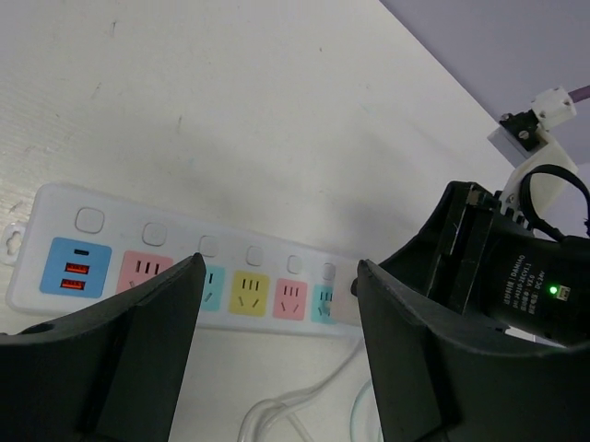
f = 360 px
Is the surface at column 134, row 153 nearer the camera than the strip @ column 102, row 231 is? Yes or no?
No.

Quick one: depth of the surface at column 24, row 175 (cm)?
23.6 cm.

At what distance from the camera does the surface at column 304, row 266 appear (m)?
0.331 m.

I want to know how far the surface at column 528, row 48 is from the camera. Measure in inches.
20.5 in.

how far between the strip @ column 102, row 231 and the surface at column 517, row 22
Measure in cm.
57.3 cm.

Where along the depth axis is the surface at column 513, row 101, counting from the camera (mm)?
627 mm.

